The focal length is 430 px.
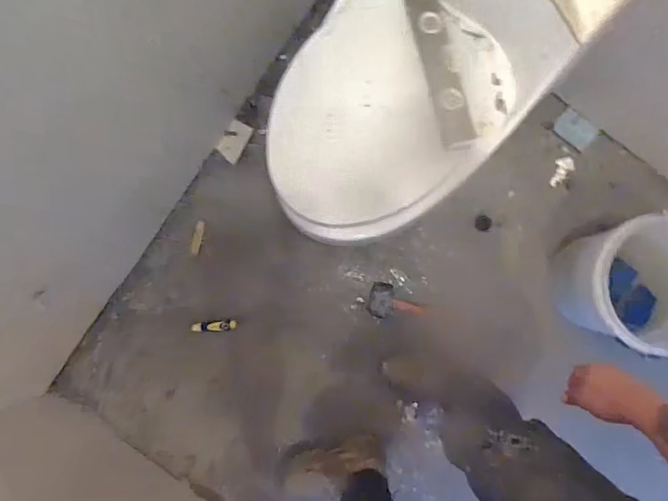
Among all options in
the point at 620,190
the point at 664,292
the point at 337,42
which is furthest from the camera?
the point at 620,190

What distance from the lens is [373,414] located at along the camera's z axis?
127.7 cm

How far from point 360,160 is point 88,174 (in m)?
0.665

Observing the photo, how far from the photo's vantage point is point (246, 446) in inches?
51.43

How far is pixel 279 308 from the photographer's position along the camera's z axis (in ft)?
4.452

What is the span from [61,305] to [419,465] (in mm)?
1046

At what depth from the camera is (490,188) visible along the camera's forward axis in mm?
1192

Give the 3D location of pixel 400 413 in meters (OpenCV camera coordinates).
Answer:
(0.190, 0.470, 1.247)

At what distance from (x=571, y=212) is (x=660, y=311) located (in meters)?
0.339

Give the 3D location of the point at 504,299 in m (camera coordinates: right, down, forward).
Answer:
(0.480, 0.136, 1.216)

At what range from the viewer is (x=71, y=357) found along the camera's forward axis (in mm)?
1221

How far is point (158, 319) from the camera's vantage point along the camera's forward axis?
50.00 inches

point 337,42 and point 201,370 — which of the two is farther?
point 201,370

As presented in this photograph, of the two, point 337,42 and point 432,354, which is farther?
point 432,354

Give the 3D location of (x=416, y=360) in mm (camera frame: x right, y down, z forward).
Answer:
(239, 318, 1251)

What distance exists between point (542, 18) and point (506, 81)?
0.441 ft

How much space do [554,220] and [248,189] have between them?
0.907 m

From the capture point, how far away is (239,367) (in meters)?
1.334

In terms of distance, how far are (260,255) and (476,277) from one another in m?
0.645

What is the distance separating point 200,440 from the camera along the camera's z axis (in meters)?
1.293

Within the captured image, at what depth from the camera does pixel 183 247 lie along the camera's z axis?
4.194ft

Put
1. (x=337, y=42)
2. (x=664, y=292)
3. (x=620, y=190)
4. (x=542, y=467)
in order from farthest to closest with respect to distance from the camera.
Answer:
(x=620, y=190) > (x=664, y=292) > (x=337, y=42) > (x=542, y=467)
